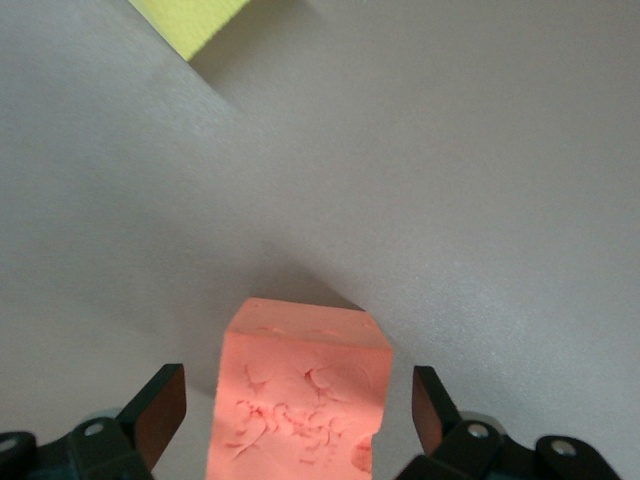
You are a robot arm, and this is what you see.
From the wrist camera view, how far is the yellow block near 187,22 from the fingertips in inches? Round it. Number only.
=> 6
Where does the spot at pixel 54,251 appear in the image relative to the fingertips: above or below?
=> above
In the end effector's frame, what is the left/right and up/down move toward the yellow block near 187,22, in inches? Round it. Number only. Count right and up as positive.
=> -2, 6
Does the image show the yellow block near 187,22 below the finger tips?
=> no
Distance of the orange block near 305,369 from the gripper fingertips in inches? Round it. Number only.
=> 1
